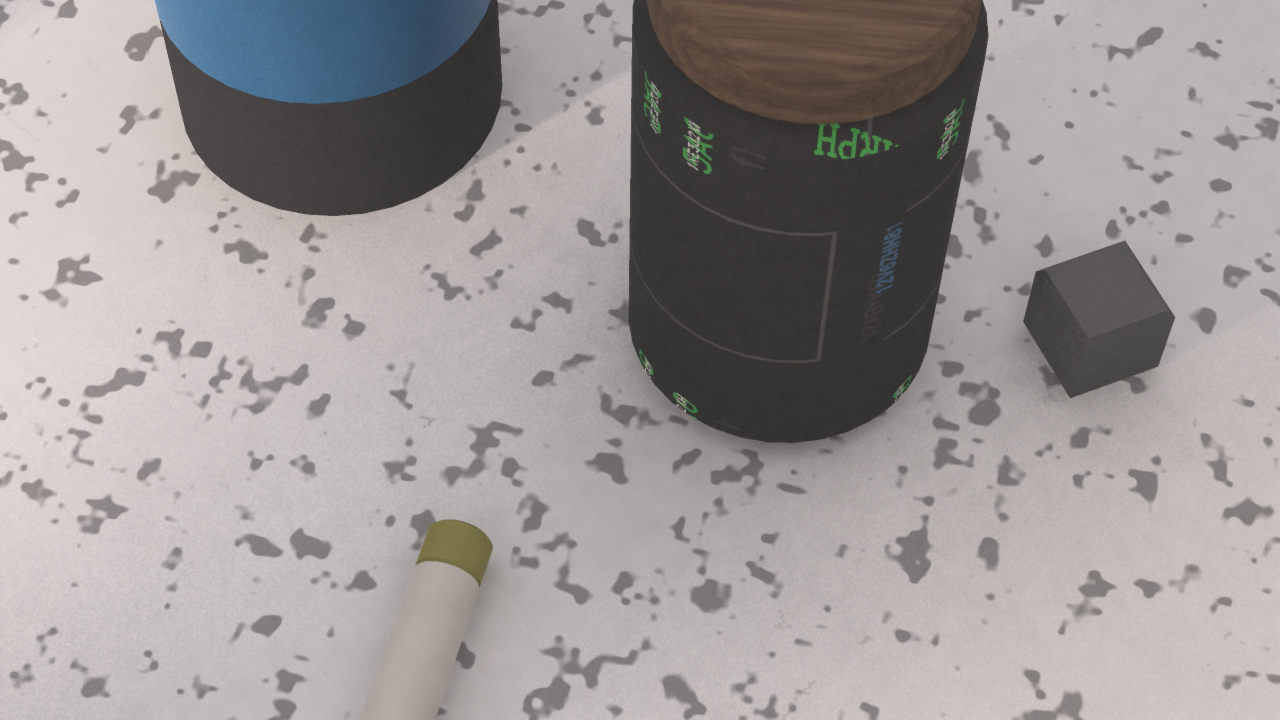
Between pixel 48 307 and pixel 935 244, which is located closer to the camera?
pixel 935 244

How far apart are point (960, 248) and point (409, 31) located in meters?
0.135

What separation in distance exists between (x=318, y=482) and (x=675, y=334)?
83 millimetres

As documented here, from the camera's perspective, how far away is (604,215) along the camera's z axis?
0.549 meters

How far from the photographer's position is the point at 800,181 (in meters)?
0.434

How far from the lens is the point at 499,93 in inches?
22.16

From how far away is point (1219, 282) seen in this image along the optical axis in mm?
540

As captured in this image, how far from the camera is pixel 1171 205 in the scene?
0.552 metres

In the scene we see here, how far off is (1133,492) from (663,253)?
0.117 meters

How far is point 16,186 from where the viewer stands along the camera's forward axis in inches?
21.71

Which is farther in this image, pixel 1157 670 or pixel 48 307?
pixel 48 307

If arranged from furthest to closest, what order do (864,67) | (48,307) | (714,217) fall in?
(48,307) > (714,217) > (864,67)

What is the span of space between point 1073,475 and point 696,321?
9.2 centimetres

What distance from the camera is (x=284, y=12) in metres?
0.491

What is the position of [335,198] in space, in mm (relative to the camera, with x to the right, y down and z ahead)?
(-69, -36, 542)

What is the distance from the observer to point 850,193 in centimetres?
43.8

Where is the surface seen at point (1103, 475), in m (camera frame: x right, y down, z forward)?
(0.099, 0.025, 0.512)

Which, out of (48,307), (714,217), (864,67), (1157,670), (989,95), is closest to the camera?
(864,67)

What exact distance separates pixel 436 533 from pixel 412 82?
10.0 cm

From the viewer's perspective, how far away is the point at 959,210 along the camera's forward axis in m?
0.551

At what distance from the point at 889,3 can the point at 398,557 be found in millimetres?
159

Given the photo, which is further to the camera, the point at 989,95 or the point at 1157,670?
the point at 989,95

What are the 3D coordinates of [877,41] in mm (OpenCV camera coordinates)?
(41, -55, 418)
